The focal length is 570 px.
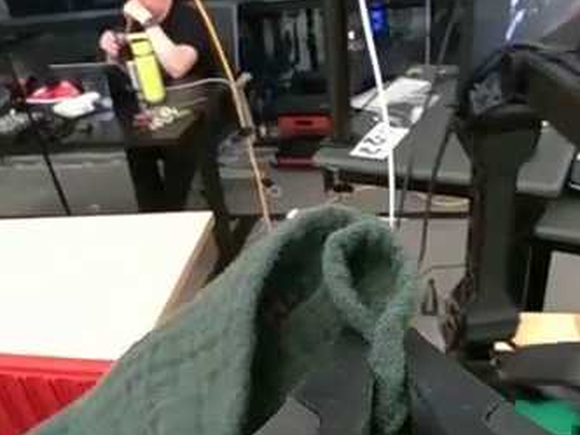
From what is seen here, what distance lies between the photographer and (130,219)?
4.118 feet

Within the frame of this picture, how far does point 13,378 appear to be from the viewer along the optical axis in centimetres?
56.7

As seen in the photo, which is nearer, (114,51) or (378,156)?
(378,156)

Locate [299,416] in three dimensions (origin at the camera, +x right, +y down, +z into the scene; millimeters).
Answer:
(1, 25, 69)

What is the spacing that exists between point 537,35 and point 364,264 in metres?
0.784

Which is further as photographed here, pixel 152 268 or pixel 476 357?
pixel 152 268

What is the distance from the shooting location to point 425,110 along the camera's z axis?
92.0cm

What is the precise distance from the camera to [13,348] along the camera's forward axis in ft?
3.004

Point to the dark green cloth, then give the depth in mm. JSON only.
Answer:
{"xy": [362, 317], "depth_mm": 98}

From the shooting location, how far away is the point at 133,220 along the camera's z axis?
1.246 m

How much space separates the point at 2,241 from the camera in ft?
4.063

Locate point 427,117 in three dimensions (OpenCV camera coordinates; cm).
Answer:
(21.8, -15.7, 90.2)

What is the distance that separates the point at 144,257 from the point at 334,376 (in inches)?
42.19

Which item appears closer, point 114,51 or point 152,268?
point 152,268

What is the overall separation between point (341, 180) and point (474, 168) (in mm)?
326

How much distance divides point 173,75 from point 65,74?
1.077ft

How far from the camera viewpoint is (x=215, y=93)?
6.103 feet

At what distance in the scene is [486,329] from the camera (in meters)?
0.636
